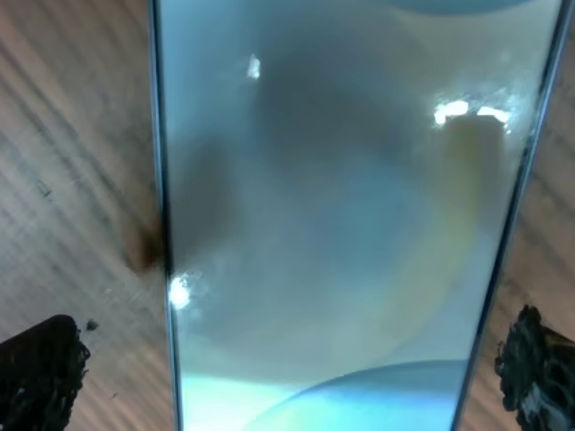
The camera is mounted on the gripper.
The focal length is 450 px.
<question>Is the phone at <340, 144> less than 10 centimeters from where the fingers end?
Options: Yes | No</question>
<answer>Yes</answer>
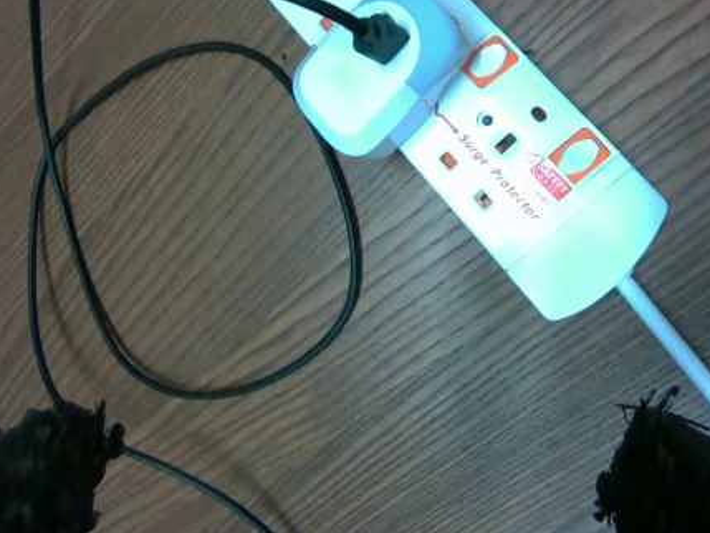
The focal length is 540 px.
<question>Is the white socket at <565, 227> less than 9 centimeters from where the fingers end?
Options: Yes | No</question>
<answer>No</answer>
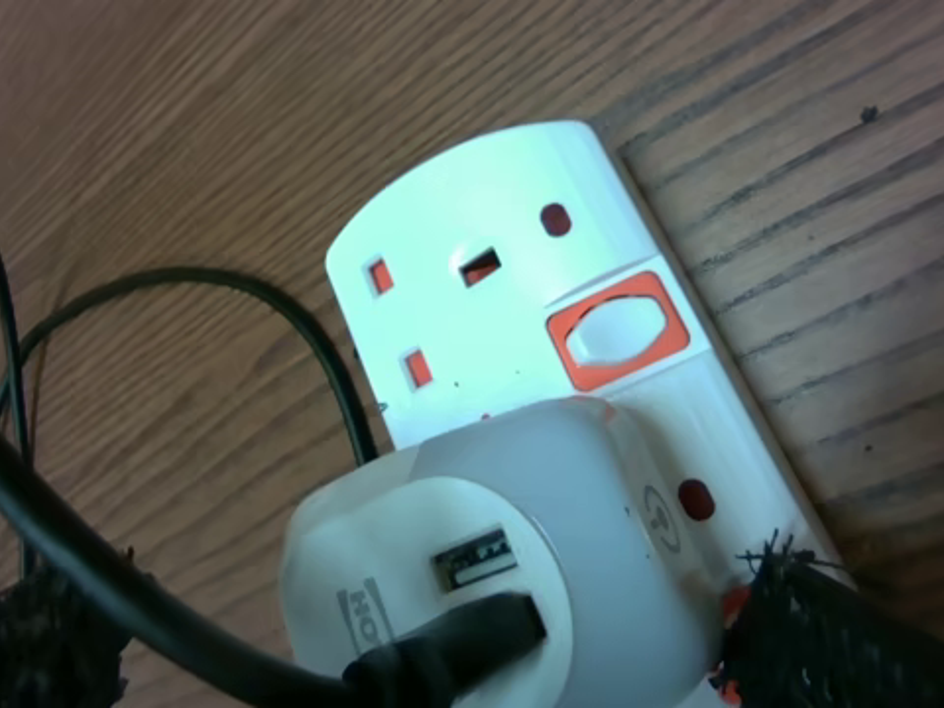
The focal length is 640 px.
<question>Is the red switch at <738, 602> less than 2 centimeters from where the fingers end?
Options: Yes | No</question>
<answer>No</answer>
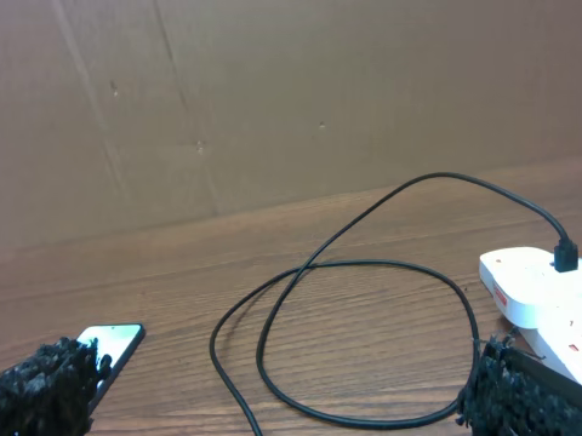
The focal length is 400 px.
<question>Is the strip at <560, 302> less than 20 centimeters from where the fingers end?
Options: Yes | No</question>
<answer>No</answer>
